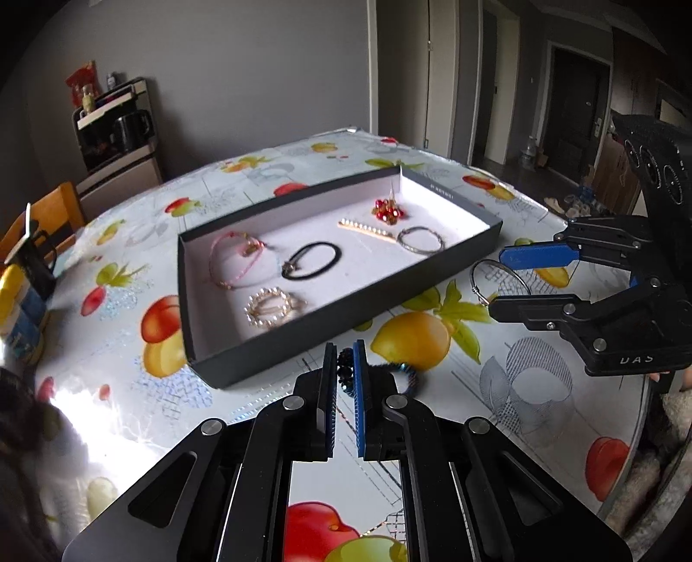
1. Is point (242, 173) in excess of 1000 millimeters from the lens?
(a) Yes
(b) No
(b) No
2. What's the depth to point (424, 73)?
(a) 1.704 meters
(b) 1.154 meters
(a) 1.704 meters
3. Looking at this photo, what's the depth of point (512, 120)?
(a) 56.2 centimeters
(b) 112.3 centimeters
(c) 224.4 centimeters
(c) 224.4 centimeters
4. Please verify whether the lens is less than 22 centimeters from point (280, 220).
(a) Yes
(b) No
(b) No
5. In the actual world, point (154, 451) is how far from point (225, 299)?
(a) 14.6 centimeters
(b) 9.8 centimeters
(a) 14.6 centimeters
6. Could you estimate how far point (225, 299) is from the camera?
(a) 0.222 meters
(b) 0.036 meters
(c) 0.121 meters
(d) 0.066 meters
(a) 0.222 meters
